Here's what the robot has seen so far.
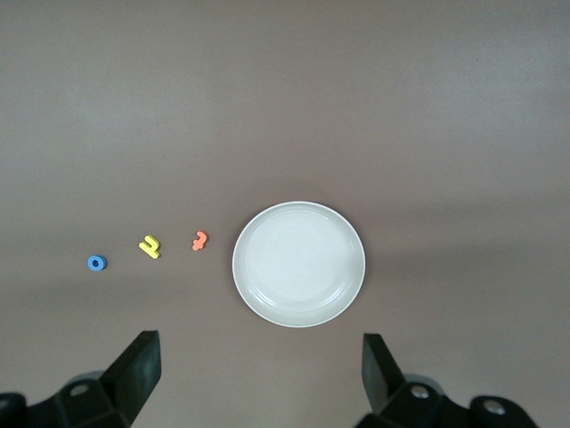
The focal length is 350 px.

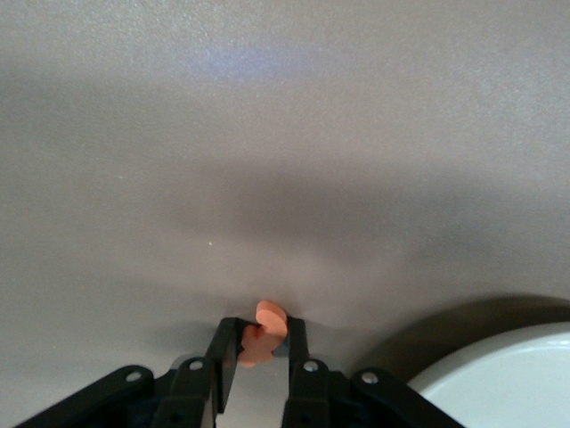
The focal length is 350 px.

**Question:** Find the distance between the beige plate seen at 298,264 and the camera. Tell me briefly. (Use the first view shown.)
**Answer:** The beige plate seen at 298,264 sits about 21.1 inches away.

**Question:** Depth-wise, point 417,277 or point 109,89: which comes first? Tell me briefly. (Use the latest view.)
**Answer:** It's point 109,89.

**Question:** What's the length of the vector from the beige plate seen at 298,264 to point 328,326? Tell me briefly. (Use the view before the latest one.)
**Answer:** Around 4.7 inches.

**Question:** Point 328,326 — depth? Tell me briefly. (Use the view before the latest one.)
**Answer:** Roughly 22.0 inches from the viewpoint.

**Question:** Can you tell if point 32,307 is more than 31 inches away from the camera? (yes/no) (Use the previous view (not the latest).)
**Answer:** No

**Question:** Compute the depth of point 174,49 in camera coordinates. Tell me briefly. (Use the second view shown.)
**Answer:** Point 174,49 sits about 4.9 inches away.

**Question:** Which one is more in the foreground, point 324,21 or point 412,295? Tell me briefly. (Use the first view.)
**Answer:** Point 324,21, by the look of it.

